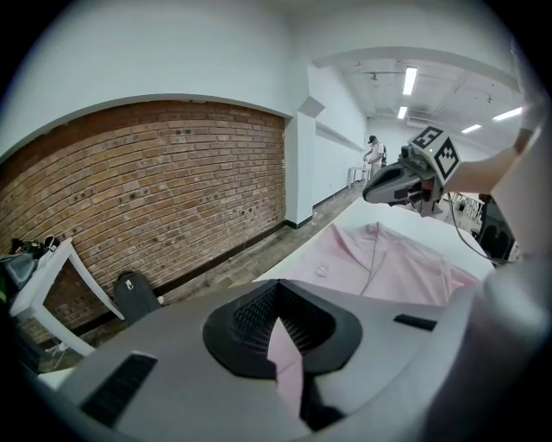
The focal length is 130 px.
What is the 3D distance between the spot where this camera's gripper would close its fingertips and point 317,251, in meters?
0.168

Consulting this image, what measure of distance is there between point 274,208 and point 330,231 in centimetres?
137.8

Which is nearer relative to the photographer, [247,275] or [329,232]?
[329,232]

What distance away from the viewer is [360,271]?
7.77 inches

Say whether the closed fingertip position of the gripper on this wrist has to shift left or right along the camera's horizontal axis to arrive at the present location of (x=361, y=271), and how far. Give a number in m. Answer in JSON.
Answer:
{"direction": "right", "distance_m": 0.145}

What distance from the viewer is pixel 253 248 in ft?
4.799

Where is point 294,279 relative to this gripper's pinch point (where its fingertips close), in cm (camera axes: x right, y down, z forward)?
(2.3, 4.8, 8.9)

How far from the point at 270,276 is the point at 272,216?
1.458m

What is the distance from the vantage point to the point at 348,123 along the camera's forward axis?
103.17 inches

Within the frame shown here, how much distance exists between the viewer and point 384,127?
3969mm

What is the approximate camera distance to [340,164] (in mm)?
3048

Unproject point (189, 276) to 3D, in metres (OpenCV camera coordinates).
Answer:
(-0.783, 0.542, 0.993)

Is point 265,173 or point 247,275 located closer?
point 247,275

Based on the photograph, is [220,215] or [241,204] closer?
[220,215]

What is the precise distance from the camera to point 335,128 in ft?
6.972

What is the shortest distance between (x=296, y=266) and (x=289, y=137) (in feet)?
5.070

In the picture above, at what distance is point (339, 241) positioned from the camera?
0.855 ft

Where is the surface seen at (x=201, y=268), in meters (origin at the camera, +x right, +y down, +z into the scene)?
(-0.695, 0.486, 1.074)

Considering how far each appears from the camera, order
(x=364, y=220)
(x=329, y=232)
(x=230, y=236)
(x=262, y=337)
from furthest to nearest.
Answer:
(x=230, y=236)
(x=364, y=220)
(x=329, y=232)
(x=262, y=337)

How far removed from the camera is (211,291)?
93.9 centimetres

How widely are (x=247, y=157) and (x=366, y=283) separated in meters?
1.254

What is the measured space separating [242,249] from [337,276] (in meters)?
1.328

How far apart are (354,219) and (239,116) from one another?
1.202 meters

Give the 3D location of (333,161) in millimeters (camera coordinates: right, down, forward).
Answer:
(1301, -1249, 2671)

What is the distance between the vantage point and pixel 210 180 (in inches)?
37.96

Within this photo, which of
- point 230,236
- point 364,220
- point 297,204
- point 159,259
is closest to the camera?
point 364,220

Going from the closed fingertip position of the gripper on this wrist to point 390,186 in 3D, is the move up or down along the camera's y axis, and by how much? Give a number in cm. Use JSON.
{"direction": "up", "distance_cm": 10.5}
